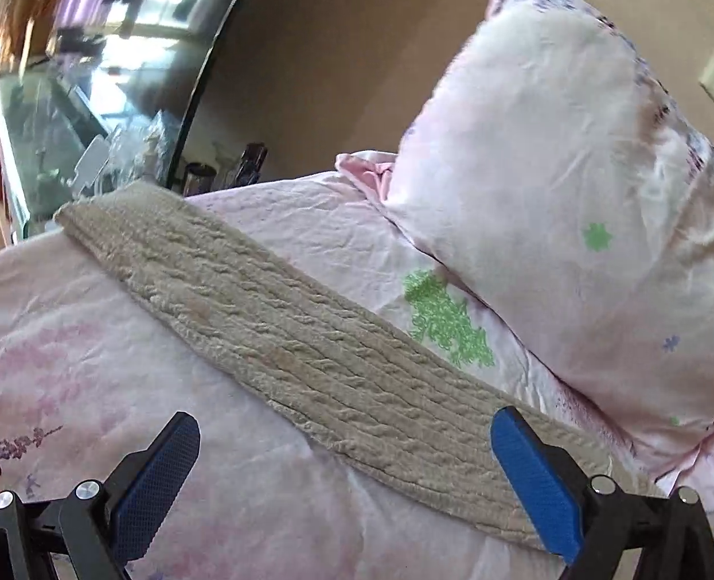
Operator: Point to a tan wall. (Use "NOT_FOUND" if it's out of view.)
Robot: [347, 54]
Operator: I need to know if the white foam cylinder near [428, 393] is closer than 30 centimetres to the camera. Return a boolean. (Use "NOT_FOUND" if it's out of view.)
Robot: NOT_FOUND
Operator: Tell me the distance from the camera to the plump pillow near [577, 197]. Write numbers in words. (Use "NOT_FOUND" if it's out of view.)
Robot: twenty-four centimetres
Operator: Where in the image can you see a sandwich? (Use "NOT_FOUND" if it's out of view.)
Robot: NOT_FOUND
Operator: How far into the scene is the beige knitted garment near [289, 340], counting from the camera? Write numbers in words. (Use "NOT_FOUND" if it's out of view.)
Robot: eighteen centimetres
